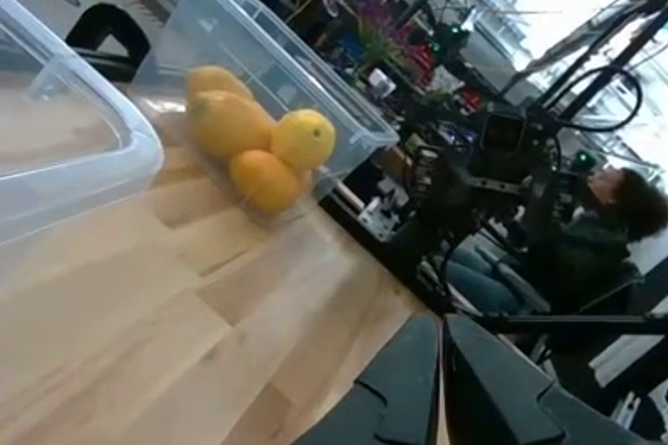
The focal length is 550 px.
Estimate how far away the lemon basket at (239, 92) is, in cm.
53.6
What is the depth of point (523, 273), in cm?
209.4
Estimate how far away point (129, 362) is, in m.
0.297
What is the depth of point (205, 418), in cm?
30.8
